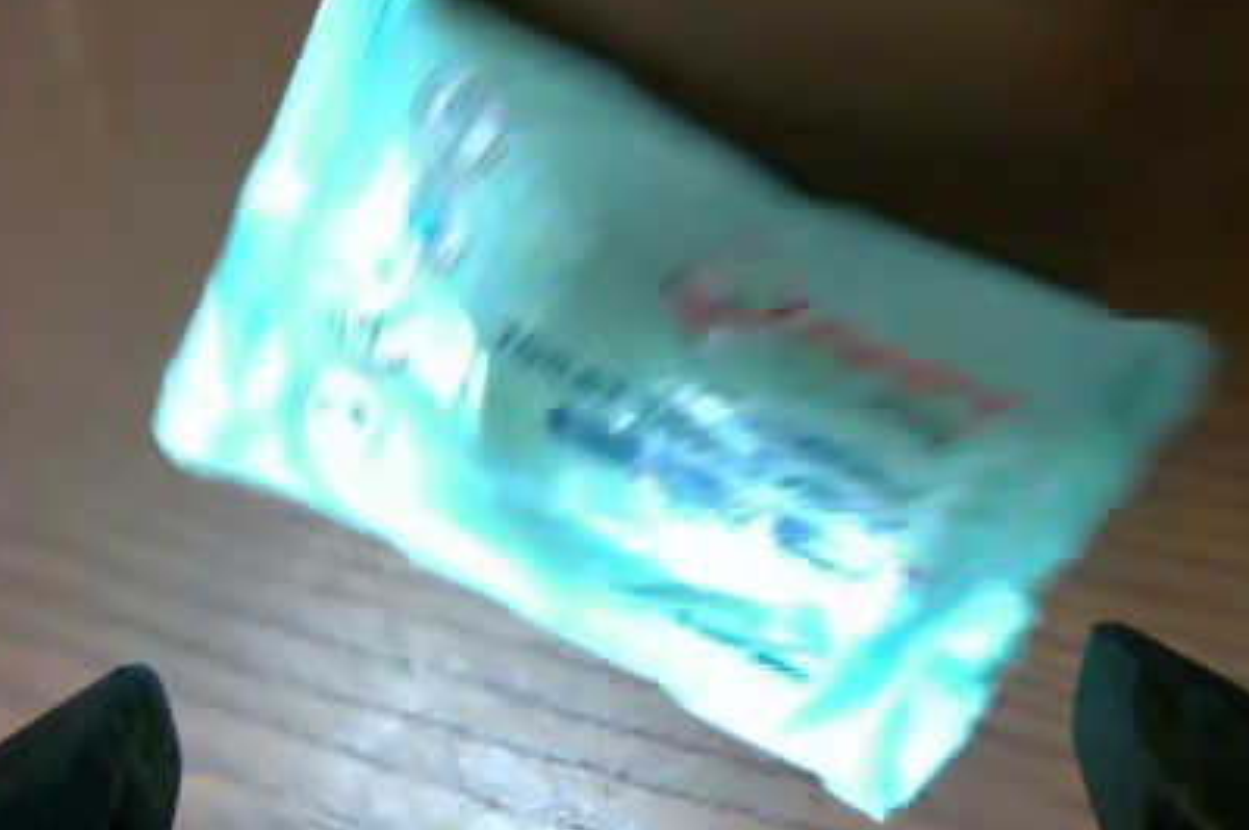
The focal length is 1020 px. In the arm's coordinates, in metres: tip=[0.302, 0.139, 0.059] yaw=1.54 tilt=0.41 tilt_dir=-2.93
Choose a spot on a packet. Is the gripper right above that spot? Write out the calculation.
Packet: pixel (710, 416)
Where the gripper would land: (635, 606)
Error right in the image ≈ 0.010 m
Error up in the image ≈ 0.027 m
Image right, in the arm's axes = (cos(yaw), sin(yaw)) = (cos(1.54), sin(1.54)) = (0.031, 1.000)
Image up, in the arm's axes = (-sin(yaw), cos(yaw)) = (-1.000, 0.031)
Move = error right * image right + error up * image up = 0.010 * (0.031, 1.000) + 0.027 * (-1.000, 0.031) = (-0.027, 0.011) m
New position = tip + move = (0.302, 0.139) + (-0.027, 0.011) = (0.275, 0.150) m
Distance to move = sqrt((-0.027)^2 + 0.011^2) = 0.029 m
Lined up (within 0.02 m)? 0.029 >= 0.02, so no
